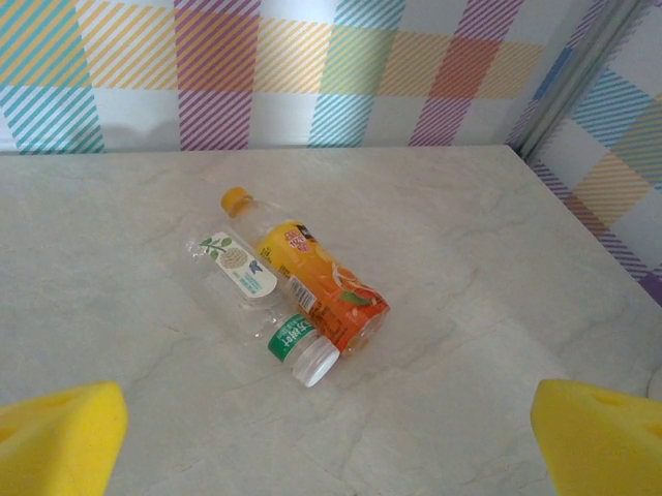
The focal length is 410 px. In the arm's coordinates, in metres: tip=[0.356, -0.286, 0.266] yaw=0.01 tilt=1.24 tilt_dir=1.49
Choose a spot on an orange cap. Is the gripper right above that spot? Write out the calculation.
Orange cap: at (236, 200)
Going straight down, the gripper lands: below the picture
Error right in the picture ≈ -0.045 m
Error up in the picture ≈ 0.286 m
Picture right, in the arm's axes = (cos(yaw), sin(yaw)) = (cos(0.01), sin(0.01)) = (1.000, 0.010)
Picture up, in the arm's axes = (-sin(yaw), cos(yaw)) = (-0.010, 1.000)
Move = error right * picture right + error up * picture up = -0.045 * (1.000, 0.010) + 0.286 * (-0.010, 1.000) = (-0.048, 0.286) m
Goal = tip + move = (0.356, -0.286) + (-0.048, 0.286) = (0.308, 0.000) m
Length of the move = sqrt((-0.048)^2 + 0.286^2) = 0.290 m
Lined up (within 0.02 m)? 0.290 >= 0.02, so no
